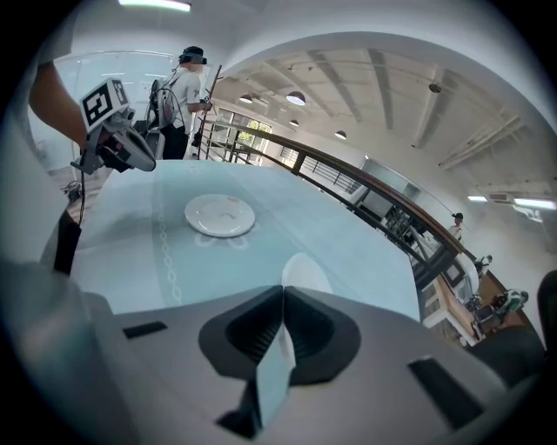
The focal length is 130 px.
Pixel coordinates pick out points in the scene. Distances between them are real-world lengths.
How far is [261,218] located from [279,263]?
5.50 inches

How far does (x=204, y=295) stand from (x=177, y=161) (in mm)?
588

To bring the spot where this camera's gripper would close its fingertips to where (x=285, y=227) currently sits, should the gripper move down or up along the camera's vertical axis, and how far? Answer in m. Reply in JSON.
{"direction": "up", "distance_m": 0.037}

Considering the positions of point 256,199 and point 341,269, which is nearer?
point 341,269

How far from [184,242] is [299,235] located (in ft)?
0.83

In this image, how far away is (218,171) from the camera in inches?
19.43

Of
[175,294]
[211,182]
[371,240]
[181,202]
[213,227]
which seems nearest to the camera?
[175,294]

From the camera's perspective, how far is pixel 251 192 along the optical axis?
0.44m

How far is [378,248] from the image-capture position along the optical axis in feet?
1.52

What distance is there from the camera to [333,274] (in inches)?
10.40

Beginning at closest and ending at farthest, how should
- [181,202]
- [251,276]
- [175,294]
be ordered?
[175,294], [251,276], [181,202]

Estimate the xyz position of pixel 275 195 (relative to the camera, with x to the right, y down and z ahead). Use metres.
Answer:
(-0.031, -0.095, 0.493)

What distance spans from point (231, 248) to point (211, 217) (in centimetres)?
8.7

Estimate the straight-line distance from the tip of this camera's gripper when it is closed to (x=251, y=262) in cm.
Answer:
12.4

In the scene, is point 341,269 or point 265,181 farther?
point 265,181

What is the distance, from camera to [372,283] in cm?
27.7

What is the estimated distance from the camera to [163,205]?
0.23 metres

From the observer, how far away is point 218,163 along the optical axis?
0.57 metres

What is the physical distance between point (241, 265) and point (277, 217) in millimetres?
189

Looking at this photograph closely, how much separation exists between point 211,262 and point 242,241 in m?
0.07

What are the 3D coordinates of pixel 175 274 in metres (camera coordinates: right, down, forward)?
(-0.152, 0.075, 0.147)

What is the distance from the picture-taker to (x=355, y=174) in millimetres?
763

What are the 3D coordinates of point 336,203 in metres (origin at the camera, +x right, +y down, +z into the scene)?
(0.312, -0.102, 0.747)

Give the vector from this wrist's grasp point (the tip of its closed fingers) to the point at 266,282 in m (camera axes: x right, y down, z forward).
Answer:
(-0.020, 0.044, 0.091)

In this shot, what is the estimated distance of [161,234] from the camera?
0.18 metres

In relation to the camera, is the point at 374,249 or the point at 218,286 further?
the point at 374,249

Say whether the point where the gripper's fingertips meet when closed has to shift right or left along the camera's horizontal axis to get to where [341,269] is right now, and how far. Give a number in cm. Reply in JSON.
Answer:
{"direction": "right", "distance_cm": 14.2}
